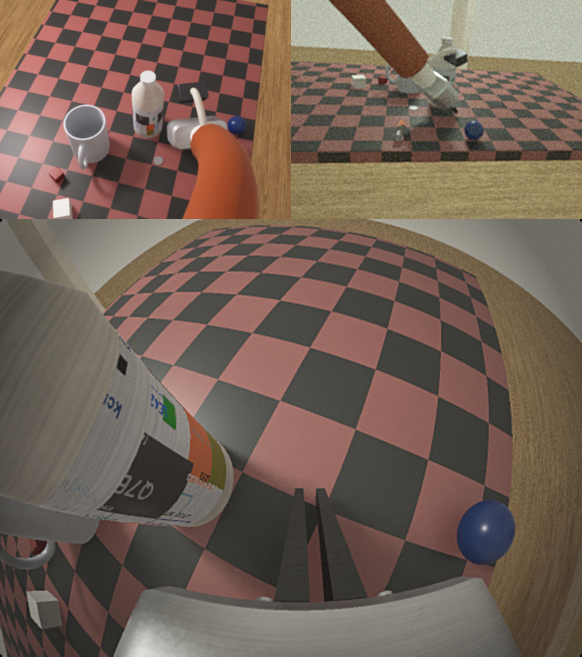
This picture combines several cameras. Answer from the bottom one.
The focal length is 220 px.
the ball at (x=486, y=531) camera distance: 8.5 centimeters
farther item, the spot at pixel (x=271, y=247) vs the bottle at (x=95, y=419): the spot at pixel (x=271, y=247)
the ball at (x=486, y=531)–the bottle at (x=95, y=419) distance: 17.3 centimeters
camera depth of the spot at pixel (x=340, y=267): 23.9 centimeters
